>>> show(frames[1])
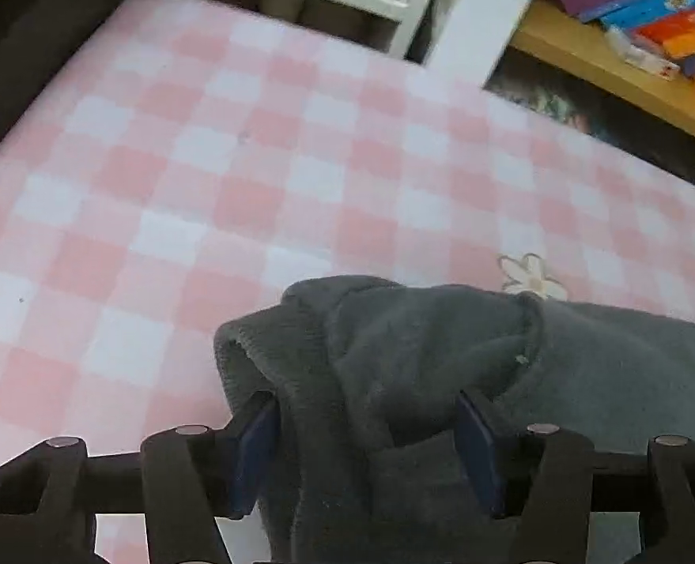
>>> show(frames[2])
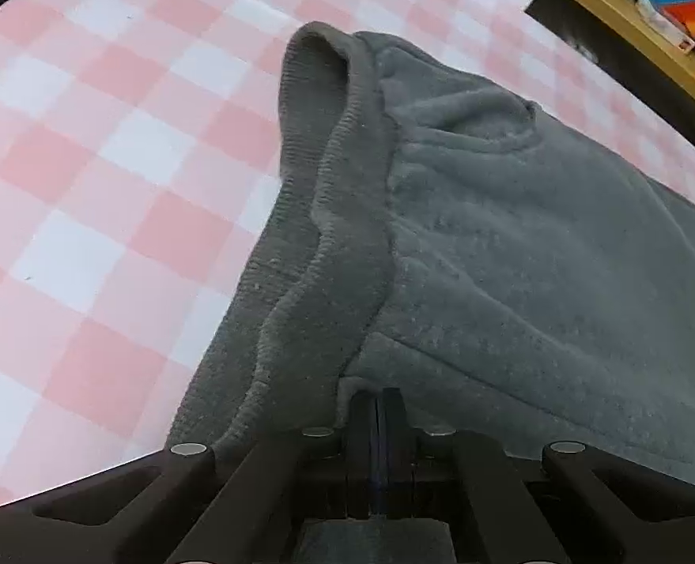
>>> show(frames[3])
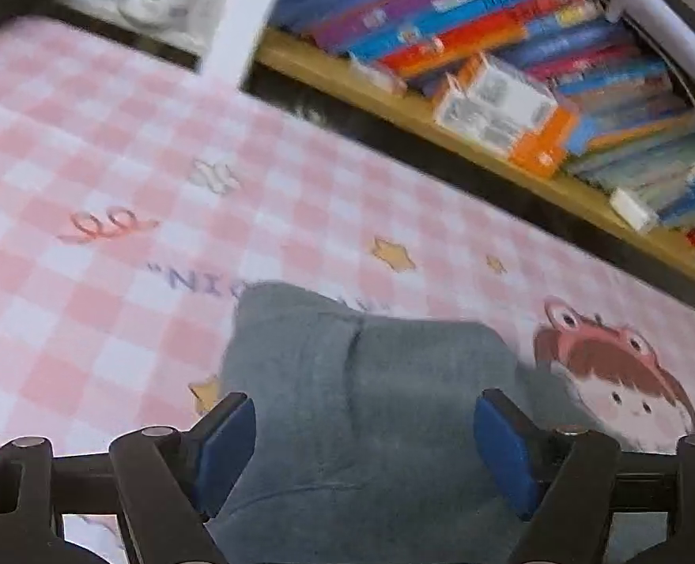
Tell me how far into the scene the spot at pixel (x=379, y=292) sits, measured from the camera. Relative to the camera, the spot at pixel (x=379, y=292) sits at a depth of 38.9cm.
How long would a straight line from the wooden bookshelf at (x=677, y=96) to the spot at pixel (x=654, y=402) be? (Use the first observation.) A straight line from the wooden bookshelf at (x=677, y=96) to the spot at pixel (x=654, y=402) would be 29.0cm long.
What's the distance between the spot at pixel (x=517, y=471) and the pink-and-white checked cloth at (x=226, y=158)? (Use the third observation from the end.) In the real scene, the spot at pixel (x=517, y=471) and the pink-and-white checked cloth at (x=226, y=158) are separated by 19.4cm, point to point.
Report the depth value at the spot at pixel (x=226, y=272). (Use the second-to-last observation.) The estimated depth of the spot at pixel (x=226, y=272) from the camera is 17.6cm.
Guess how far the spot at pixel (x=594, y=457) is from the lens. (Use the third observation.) The depth of the spot at pixel (x=594, y=457) is 8.6cm.
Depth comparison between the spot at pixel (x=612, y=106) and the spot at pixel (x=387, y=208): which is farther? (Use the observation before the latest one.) Of the spot at pixel (x=612, y=106) and the spot at pixel (x=387, y=208), the camera is farther from the spot at pixel (x=612, y=106).
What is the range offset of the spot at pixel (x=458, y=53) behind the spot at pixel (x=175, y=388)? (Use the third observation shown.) The spot at pixel (x=458, y=53) sits deeper in the scene than the spot at pixel (x=175, y=388), by 29.3cm.
